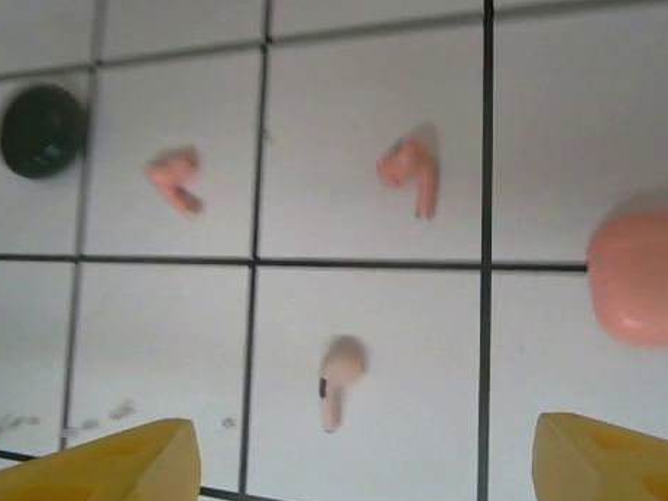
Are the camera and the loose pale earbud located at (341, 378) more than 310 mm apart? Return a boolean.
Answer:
false
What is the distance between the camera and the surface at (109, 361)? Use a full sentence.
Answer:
The camera depth at the surface at (109, 361) is 276 mm.
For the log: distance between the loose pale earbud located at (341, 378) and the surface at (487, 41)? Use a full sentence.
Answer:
The real-world distance between the loose pale earbud located at (341, 378) and the surface at (487, 41) is approximately 147 mm.
